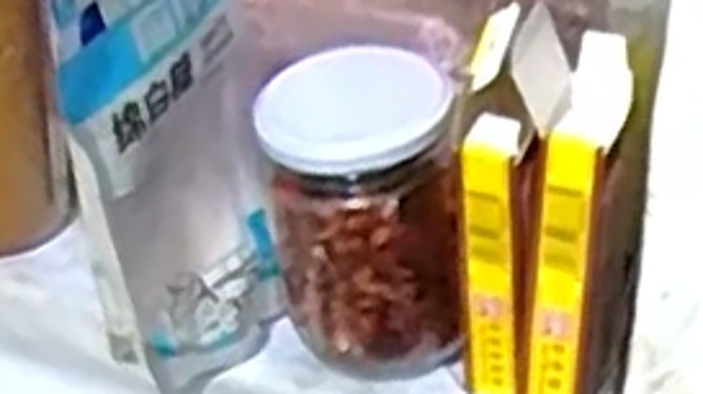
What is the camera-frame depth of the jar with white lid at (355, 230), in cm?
59.2
